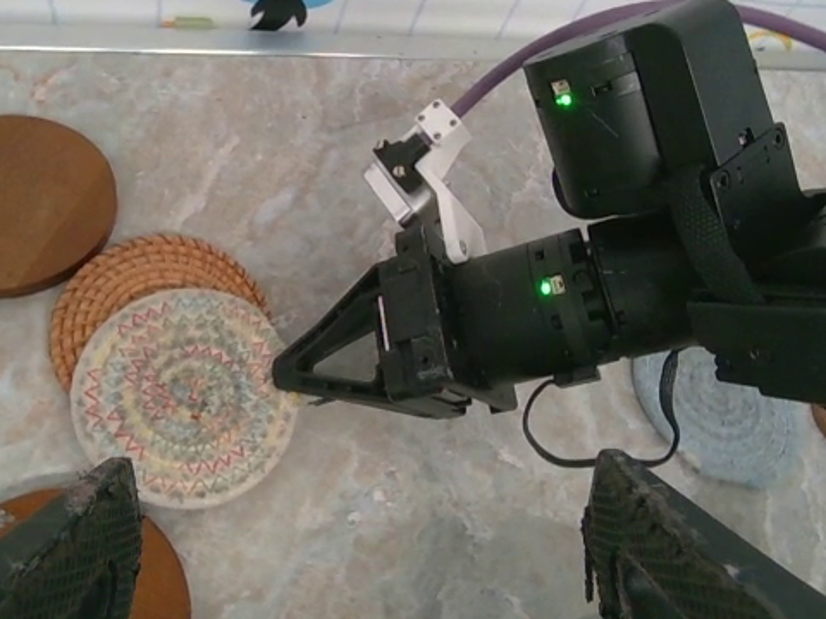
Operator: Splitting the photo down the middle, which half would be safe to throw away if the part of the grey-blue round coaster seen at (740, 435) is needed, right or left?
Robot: Left
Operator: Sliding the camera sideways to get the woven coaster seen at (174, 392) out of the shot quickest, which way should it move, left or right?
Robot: Right
